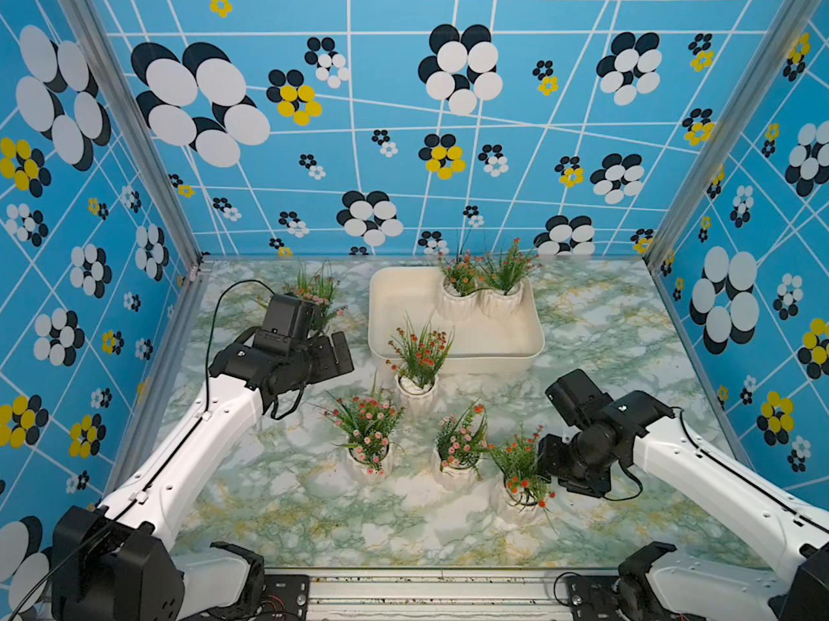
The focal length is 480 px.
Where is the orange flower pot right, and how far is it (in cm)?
(517, 261), 103.1 cm
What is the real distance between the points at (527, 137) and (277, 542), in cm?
91.6
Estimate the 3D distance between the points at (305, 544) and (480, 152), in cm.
84.3
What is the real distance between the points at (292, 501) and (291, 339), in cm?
38.9
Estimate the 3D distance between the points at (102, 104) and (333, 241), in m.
0.554
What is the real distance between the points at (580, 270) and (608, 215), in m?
0.146
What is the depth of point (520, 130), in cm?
99.5
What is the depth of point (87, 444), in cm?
86.2
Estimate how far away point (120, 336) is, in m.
0.960
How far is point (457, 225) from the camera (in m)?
1.209
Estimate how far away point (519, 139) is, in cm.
101.7
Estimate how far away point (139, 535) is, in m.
0.404
